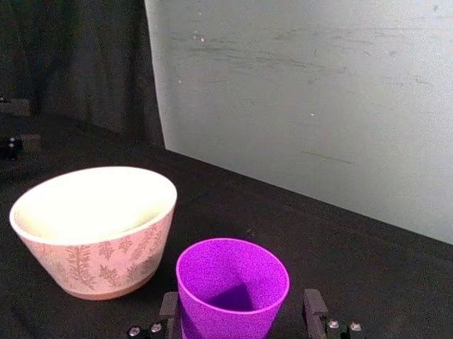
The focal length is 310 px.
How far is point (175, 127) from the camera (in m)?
0.99
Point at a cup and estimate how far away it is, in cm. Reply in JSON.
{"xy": [232, 285], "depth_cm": 16.7}
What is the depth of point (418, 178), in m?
0.62
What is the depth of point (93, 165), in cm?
52.3
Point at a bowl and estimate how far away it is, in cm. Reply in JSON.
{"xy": [96, 226], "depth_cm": 32.7}
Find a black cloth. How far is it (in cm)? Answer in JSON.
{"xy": [384, 312], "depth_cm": 28.0}
